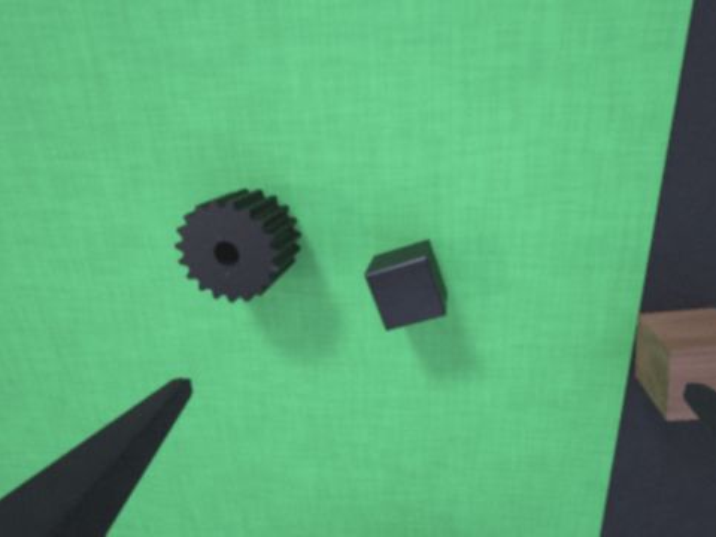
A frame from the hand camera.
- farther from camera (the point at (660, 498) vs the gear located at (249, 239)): the point at (660, 498)
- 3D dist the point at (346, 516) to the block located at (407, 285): 13.7 cm
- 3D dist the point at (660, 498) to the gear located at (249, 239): 20.2 cm
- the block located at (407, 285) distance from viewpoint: 14.4 cm
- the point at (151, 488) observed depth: 23.3 cm
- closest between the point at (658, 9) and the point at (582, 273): the point at (658, 9)
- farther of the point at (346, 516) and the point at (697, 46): the point at (346, 516)
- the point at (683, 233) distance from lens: 14.2 cm
